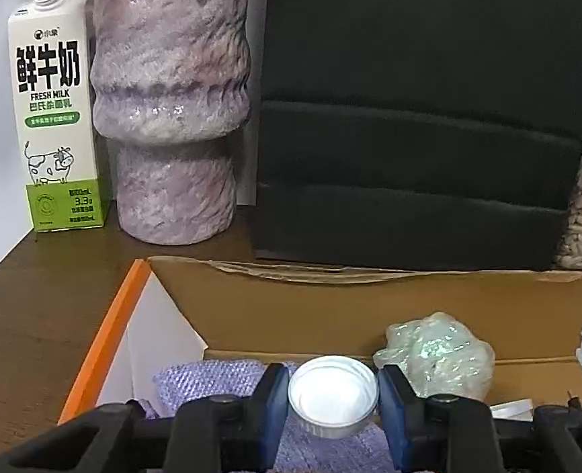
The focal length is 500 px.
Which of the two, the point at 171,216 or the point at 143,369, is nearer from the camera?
the point at 143,369

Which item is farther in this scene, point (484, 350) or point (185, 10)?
point (185, 10)

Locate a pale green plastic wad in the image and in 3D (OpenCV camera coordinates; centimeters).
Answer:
[437,351], at (7.2, 5.7, 23.7)

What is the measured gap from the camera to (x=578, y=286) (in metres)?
0.270

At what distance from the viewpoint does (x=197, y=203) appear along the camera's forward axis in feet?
1.368

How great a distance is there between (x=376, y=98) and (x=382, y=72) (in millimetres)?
20

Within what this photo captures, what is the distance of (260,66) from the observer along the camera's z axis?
1.367 feet

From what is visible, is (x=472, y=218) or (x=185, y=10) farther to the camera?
(x=472, y=218)

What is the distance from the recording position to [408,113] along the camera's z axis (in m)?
0.361

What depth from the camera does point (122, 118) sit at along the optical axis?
36.1 cm

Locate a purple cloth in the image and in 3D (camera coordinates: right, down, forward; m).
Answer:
(205, 381), at (-0.036, 0.059, 0.198)

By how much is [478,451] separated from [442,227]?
0.335 meters

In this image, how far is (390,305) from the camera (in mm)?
278

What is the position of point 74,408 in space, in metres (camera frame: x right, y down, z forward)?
(-0.083, 0.064, 0.171)

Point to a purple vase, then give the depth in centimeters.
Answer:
[172,99], 35.7 centimeters

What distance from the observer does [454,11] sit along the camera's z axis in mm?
322

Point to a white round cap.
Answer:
[333, 396]

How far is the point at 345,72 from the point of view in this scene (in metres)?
0.351

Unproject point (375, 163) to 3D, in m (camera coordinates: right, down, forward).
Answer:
(0.064, -0.056, 0.379)

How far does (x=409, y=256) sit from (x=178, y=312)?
20.8 cm

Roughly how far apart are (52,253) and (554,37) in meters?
0.446

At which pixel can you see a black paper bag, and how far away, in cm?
(427,72), 34.5 cm

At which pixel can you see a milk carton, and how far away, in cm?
(54, 106), 39.3 cm
